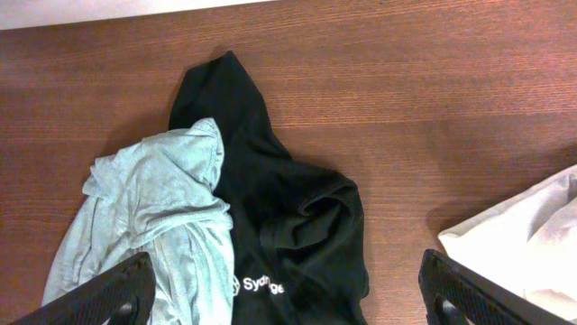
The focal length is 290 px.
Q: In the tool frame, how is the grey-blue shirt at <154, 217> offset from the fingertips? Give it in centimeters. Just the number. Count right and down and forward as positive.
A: (-13.6, 10.7, 17.0)
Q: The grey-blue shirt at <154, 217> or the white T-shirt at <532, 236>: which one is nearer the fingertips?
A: grey-blue shirt
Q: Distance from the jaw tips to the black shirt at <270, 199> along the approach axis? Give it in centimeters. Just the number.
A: 18.8
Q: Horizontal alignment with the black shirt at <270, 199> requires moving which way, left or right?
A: left
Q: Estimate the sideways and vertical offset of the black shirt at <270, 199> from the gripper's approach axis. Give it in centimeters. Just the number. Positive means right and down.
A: (-2.0, 9.7)
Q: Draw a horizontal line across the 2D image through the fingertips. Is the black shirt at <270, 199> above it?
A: yes
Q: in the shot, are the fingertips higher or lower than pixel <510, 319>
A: higher
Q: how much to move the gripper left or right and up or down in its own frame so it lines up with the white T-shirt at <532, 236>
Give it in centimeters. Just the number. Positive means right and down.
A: (24.3, 12.0)
